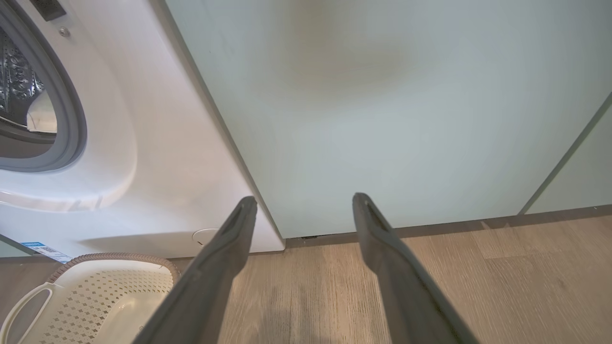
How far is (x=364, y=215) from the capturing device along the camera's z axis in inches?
3.70

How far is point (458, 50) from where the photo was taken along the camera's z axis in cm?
20.1

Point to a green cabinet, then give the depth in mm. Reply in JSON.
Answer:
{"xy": [382, 95], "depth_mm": 232}

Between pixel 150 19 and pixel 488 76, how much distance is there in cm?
30.3

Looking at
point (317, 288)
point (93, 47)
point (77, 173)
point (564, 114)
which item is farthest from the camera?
point (317, 288)

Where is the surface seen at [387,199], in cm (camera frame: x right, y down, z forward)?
(12.7, 4.4, 35.8)

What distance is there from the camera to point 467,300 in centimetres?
39.8

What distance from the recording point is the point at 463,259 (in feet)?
1.474

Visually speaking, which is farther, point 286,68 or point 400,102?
point 400,102

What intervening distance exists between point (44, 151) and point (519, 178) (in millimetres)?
714

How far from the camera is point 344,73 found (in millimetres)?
216

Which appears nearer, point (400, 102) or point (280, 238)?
point (400, 102)

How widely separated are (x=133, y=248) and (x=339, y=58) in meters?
0.552

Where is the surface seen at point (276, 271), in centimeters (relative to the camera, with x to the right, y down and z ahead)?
(-5.9, 21.1, 49.1)

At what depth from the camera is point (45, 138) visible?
362 mm

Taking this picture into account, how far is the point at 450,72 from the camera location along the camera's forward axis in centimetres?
21.6

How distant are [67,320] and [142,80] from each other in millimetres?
512

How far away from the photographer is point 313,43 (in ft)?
0.643
